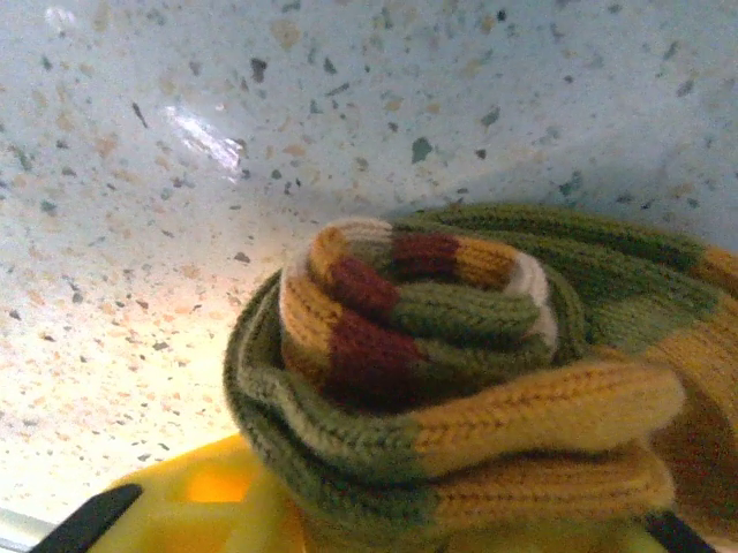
<question>Need the farther of the spot at pixel (151,343) and the olive sock at (461,381) from the camera.</question>
<answer>the spot at pixel (151,343)</answer>
<question>Need the farther of the spot at pixel (703,194) and the spot at pixel (17,474) from the camera.</question>
<answer>the spot at pixel (17,474)</answer>
<question>Checking: how far is the spot at pixel (401,194) from my camera right now?</question>
<answer>0.079 metres</answer>
<question>I want to know how far the spot at pixel (128,88) is from the camera.</question>
<answer>0.068 metres</answer>
<question>i need the depth for the spot at pixel (731,134)</question>
<answer>0.072 metres</answer>
<question>need distance the olive sock at (461,381) to the spot at pixel (17,474)</question>
<answer>0.156 metres</answer>
<question>The spot at pixel (574,126) is how far from the camera?</question>
<answer>0.071 metres</answer>
